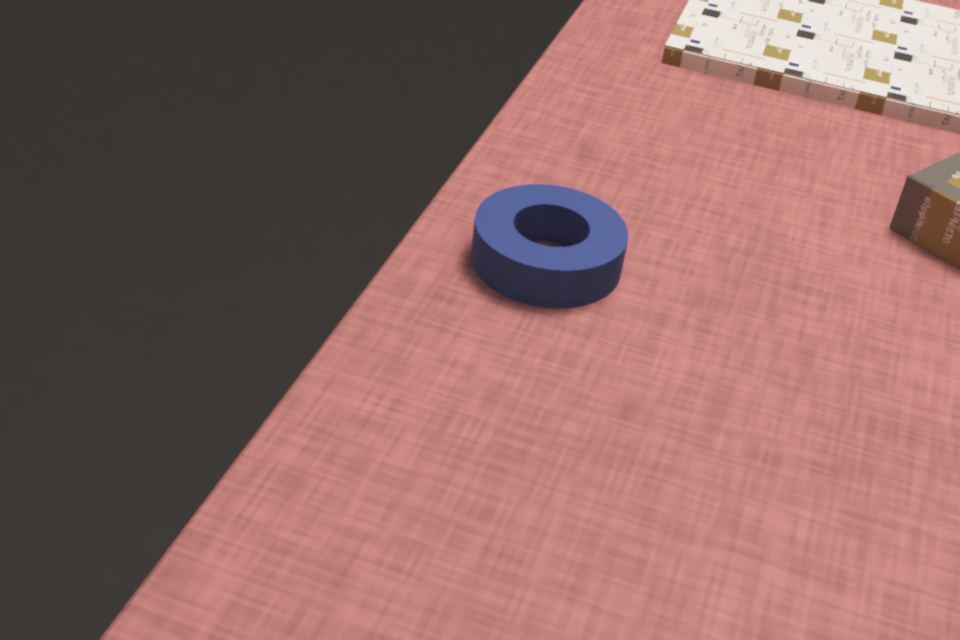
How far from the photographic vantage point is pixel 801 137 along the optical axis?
65.1 cm

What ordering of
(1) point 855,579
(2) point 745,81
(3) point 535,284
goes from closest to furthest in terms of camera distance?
(1) point 855,579, (3) point 535,284, (2) point 745,81

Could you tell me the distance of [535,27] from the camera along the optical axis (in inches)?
94.60

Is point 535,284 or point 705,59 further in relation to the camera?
point 705,59

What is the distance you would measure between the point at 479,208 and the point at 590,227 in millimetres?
47

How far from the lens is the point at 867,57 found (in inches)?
28.00

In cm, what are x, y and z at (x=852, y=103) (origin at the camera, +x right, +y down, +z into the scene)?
(19.9, -11.6, 68.1)

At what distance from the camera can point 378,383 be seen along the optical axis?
1.533 feet

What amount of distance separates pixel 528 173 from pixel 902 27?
0.957ft

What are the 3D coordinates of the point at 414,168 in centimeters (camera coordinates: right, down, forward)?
(-10.0, -23.2, 195.6)

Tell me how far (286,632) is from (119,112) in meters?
1.754

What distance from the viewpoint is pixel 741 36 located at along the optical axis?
71.7cm

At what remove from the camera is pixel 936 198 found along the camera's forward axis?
0.564 metres

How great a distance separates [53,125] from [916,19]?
4.933 ft

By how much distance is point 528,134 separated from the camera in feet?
2.052

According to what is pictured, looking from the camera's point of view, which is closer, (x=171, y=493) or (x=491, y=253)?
(x=491, y=253)

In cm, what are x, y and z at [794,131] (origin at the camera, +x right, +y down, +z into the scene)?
(16.2, -9.7, 65.6)

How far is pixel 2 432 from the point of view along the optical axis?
1.421 meters

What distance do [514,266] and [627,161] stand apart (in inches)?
5.26

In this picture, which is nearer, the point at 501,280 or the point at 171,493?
the point at 501,280

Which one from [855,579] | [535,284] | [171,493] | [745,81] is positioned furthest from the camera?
[171,493]

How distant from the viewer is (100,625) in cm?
122.9

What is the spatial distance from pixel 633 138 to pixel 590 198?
9.8 cm
